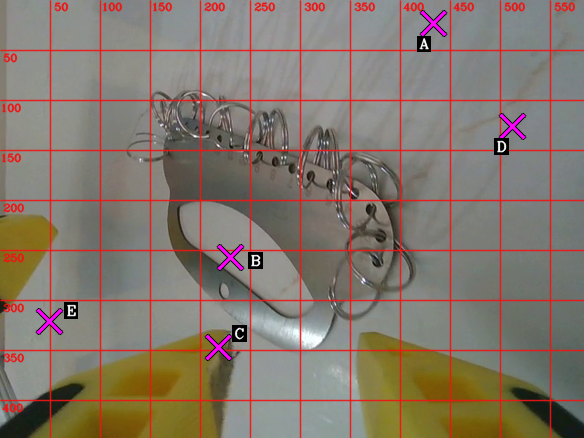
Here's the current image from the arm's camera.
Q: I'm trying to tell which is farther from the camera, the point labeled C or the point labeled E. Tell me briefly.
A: Probably the point labeled E.
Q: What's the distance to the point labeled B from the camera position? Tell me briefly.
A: Approximately 18 cm.
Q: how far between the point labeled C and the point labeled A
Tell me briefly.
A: I'd say 11 cm.
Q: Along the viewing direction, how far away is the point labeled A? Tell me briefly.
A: The depth is 11 cm.
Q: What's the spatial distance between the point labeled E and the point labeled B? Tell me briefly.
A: The distance is about 33 cm.
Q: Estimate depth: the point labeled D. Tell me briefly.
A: Close to 10 cm.
